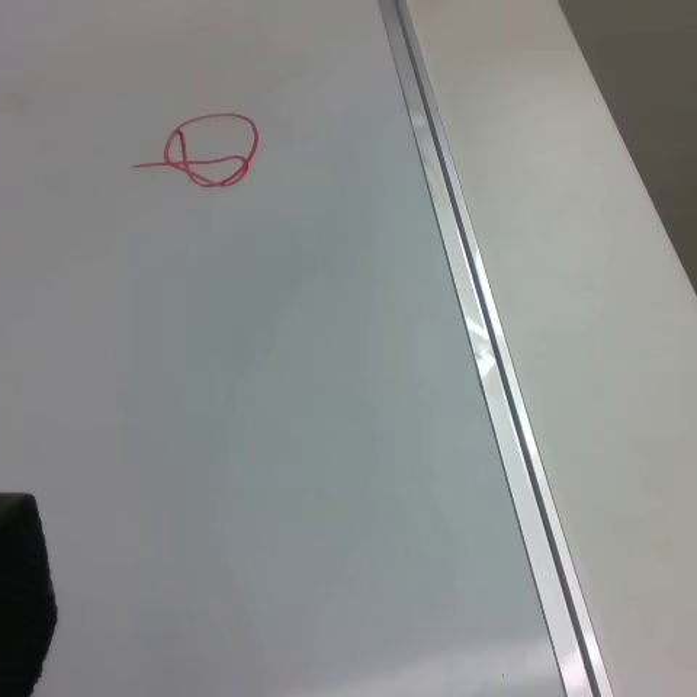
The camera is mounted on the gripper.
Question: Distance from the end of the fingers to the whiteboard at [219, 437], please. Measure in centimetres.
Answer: 28.9 centimeters.

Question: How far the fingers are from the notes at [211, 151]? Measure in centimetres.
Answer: 43.1 centimeters.

